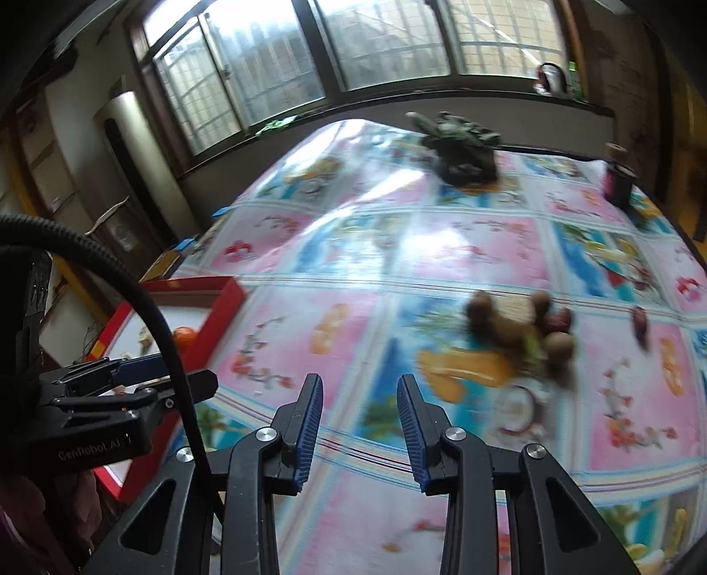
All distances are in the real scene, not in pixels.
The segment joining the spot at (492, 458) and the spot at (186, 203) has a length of 222.0 centimetres.
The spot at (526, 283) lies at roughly 20.3 centimetres from the camera.
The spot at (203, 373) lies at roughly 13.4 centimetres from the camera.
